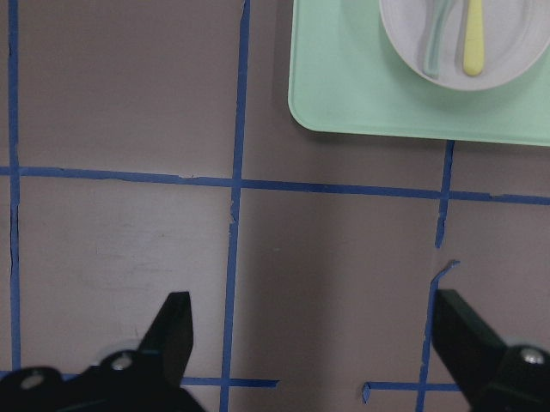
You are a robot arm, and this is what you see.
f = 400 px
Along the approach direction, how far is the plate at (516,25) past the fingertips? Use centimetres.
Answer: That'd be 32.7cm.
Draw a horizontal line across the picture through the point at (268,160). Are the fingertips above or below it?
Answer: The fingertips appear below the point at (268,160) in the picture.
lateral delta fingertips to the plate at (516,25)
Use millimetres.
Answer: That's 239mm right.
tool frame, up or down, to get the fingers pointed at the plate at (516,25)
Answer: You'd move up.
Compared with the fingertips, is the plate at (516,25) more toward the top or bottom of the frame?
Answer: The plate at (516,25) is nearer the top of the frame than the fingertips.
